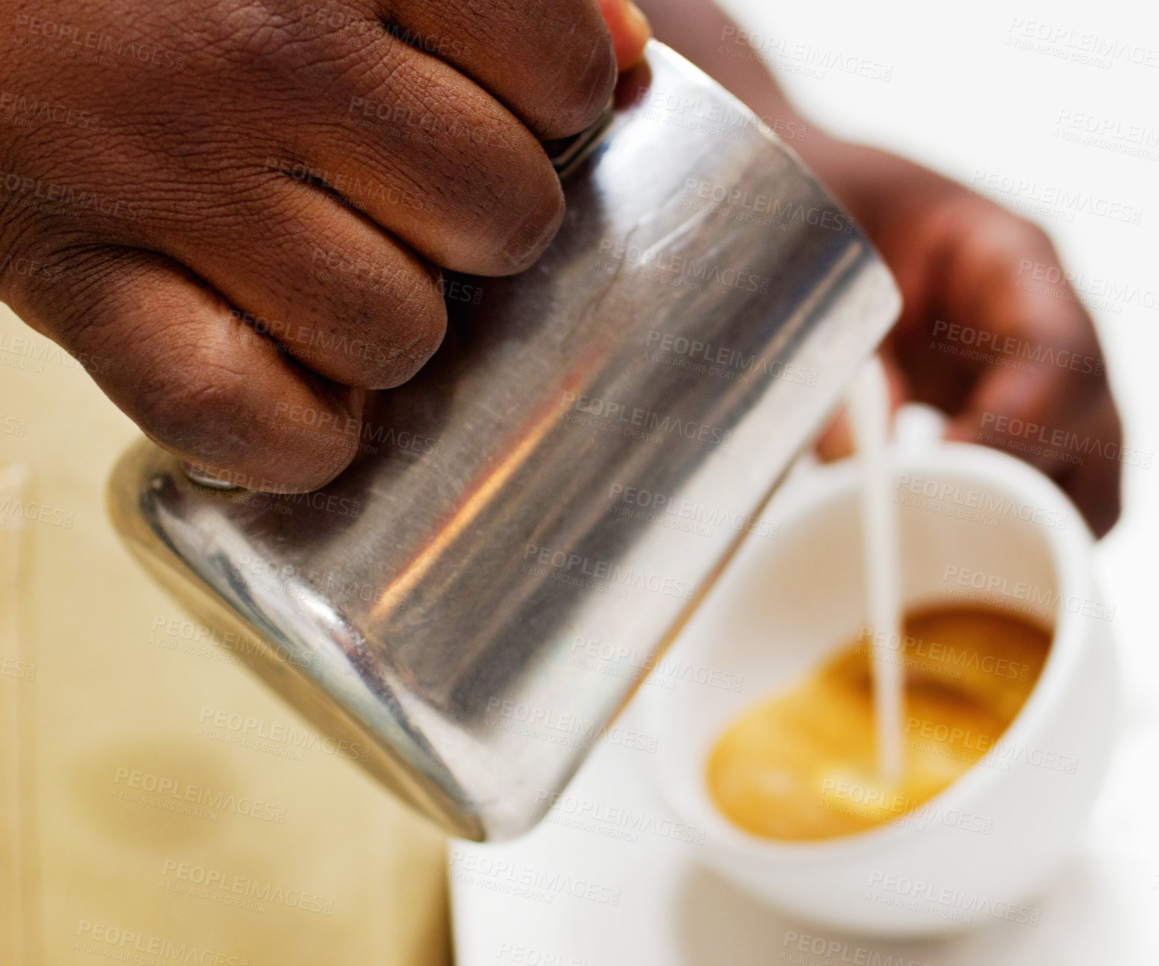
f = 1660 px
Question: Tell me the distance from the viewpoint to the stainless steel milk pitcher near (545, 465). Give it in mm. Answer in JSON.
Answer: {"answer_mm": 209}

